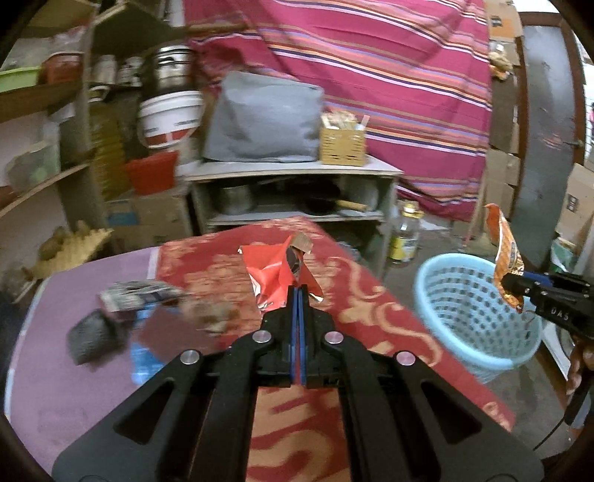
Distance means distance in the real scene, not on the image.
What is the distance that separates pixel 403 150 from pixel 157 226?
45.99 inches

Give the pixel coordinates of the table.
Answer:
(93,389)

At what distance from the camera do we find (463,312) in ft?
1.22

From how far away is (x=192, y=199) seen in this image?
2.472 feet

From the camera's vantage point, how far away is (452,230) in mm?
1420

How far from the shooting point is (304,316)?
0.310 ft

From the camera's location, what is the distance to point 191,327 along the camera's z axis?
21.7 centimetres

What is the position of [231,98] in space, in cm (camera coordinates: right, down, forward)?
(-23.9, -50.3, 70.3)

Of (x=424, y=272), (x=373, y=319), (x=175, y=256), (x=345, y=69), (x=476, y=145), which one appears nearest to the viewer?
(x=373, y=319)

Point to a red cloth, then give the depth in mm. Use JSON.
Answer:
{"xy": [371, 304], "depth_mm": 284}

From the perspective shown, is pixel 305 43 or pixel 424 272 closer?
pixel 424 272

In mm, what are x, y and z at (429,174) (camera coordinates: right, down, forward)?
(764, -354, 1134)

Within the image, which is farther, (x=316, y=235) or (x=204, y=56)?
(x=204, y=56)

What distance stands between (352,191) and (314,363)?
2.961 ft

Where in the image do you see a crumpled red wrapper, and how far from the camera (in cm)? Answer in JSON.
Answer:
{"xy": [275, 271], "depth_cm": 14.8}

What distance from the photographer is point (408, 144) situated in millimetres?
1036

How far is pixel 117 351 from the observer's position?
0.662ft

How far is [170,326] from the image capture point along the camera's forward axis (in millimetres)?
205

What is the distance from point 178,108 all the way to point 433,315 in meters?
1.02

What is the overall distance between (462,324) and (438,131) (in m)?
1.09
